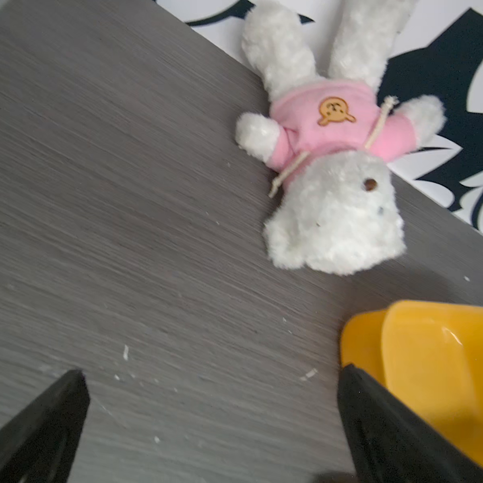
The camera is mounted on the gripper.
end effector tip to the yellow box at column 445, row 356 distance - 414 mm
